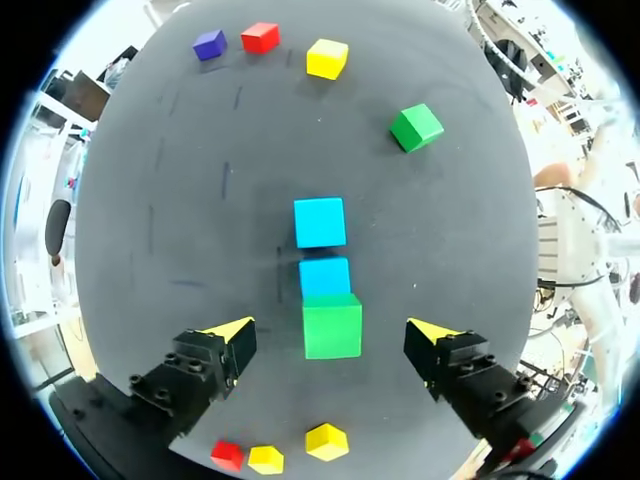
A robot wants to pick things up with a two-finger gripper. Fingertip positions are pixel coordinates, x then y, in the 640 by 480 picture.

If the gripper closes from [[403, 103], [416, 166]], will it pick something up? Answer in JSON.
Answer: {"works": true}

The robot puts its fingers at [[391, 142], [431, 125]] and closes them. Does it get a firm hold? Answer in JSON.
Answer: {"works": true}

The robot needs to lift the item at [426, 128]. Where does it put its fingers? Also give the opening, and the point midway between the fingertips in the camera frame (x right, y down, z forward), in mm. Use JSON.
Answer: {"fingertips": [[408, 174], [413, 100]], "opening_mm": 86, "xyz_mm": [74, -100, 159]}

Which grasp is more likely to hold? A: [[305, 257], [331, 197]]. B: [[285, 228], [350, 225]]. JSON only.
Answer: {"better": "B", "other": "blocked"}

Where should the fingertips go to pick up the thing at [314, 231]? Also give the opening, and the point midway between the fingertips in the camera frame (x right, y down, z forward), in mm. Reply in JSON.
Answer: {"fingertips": [[282, 227], [354, 225]], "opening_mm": 52, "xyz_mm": [-8, -13, 152]}

